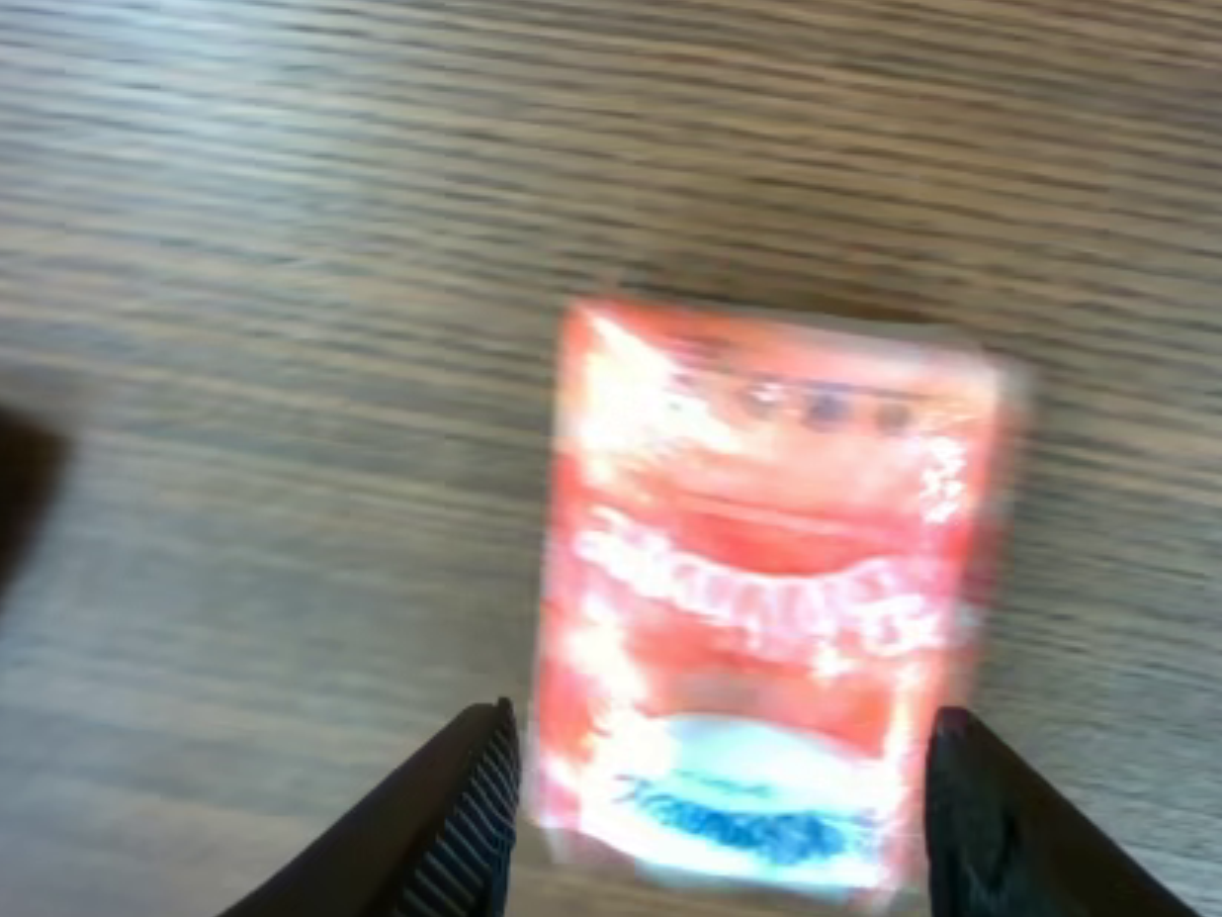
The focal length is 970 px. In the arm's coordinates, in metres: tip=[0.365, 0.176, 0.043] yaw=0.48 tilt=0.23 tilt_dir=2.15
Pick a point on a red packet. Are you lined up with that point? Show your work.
Red packet: at (760, 595)
Where the gripper would land: (723, 672)
Gap right in the picture ≈ 0.004 m
Gap up in the picture ≈ 0.010 m
Picture right, in the arm's axes = (cos(yaw), sin(yaw)) = (cos(0.48), sin(0.48)) = (0.887, 0.462)
Picture up, in the arm's axes = (-sin(yaw), cos(yaw)) = (-0.462, 0.887)
Move = gap right × picture right + gap up × picture up = 0.004 × (0.887, 0.462) + 0.010 × (-0.462, 0.887) = (-0.001, 0.011) m
Target = tip + move = (0.365, 0.176) + (-0.001, 0.011) = (0.364, 0.187) m
Length of the move = √((-0.001)² + 0.011²) = 0.011 m
Lined up (within 0.02 m)? 0.011 < 0.02, so yes
